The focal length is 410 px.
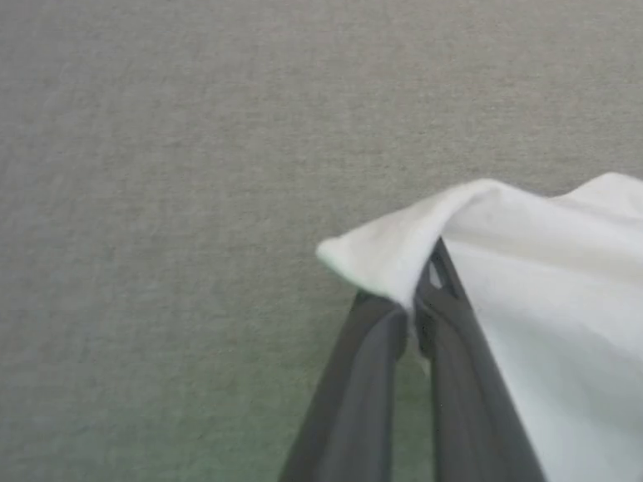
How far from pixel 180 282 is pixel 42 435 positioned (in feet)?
0.152

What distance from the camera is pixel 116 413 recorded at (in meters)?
0.112

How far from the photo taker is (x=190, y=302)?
12.3 centimetres

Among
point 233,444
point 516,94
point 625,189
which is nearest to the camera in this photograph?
point 233,444

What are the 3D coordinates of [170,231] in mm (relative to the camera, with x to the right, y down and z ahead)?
(-44, -3, 132)

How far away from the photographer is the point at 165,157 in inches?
5.65

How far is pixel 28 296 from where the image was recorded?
0.126 meters

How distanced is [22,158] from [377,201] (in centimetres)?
11.5

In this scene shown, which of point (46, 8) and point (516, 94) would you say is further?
point (46, 8)

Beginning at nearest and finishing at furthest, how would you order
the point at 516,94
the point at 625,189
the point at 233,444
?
the point at 233,444, the point at 625,189, the point at 516,94

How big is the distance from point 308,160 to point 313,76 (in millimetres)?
41

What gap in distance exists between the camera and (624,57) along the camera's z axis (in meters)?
0.163

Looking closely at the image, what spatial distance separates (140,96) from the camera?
0.155 m

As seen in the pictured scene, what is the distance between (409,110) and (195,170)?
78 millimetres

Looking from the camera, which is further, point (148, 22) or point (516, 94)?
point (148, 22)

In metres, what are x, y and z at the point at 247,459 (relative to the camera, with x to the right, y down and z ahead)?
(-0.017, 0.052, 0.106)

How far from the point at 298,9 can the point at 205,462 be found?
6.68 inches

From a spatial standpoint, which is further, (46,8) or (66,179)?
(46,8)

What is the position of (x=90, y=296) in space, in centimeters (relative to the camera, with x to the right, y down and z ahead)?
(-6.3, 1.5, 12.5)

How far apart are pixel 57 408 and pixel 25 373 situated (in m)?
0.013

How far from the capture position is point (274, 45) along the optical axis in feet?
0.543

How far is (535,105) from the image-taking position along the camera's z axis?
0.150 m

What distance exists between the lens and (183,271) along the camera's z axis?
127mm
